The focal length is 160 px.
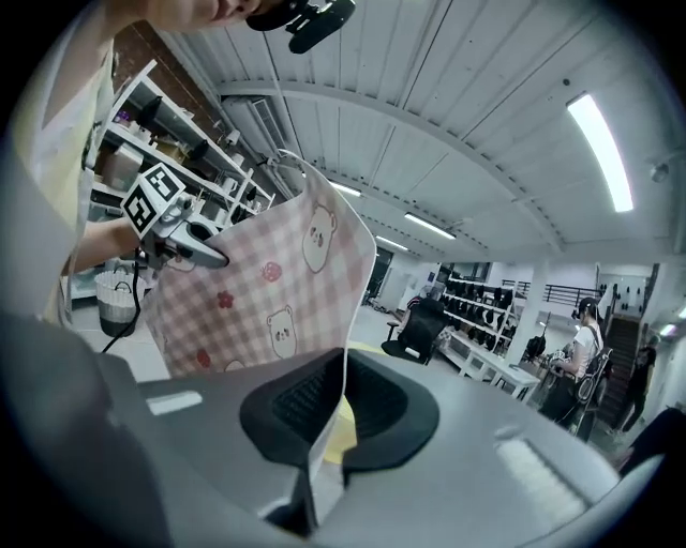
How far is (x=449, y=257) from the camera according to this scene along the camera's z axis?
5.00m

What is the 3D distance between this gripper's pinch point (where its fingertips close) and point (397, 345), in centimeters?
208.4

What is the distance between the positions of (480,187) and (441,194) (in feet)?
2.35

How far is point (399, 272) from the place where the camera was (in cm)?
590.9

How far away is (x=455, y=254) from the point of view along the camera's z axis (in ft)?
15.42

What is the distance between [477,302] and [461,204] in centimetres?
197.6

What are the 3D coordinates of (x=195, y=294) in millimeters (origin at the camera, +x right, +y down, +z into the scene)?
(-255, 44, 218)

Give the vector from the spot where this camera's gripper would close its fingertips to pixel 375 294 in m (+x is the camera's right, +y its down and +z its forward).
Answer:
(1.182, 0.924, 5.902)

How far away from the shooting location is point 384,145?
189.5cm

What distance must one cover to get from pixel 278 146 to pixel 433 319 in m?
3.67

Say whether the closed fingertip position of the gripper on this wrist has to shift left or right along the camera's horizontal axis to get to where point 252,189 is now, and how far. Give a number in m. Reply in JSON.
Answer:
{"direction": "left", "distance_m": 1.541}

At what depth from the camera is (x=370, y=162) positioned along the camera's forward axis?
2412 mm

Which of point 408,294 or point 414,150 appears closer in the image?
point 414,150

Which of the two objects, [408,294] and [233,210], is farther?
[408,294]

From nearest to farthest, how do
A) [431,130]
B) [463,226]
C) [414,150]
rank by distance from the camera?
[431,130], [414,150], [463,226]

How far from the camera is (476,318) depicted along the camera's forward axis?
104.23 inches

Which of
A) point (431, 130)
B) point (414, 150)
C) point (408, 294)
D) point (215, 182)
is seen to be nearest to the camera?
point (431, 130)

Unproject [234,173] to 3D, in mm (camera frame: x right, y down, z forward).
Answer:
(-1768, -1529, 2077)

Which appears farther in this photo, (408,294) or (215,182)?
(408,294)

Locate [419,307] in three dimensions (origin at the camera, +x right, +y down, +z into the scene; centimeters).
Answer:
(101.5, 52.4, 204.5)

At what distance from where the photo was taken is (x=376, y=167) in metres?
2.45

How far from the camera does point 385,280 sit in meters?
5.92

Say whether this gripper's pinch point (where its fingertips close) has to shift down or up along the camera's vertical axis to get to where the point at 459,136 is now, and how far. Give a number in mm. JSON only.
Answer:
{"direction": "up", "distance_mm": 1494}

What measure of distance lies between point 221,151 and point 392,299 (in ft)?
20.27

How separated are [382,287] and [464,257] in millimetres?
3008

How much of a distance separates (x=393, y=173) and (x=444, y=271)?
184.86 inches

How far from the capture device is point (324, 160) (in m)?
2.80
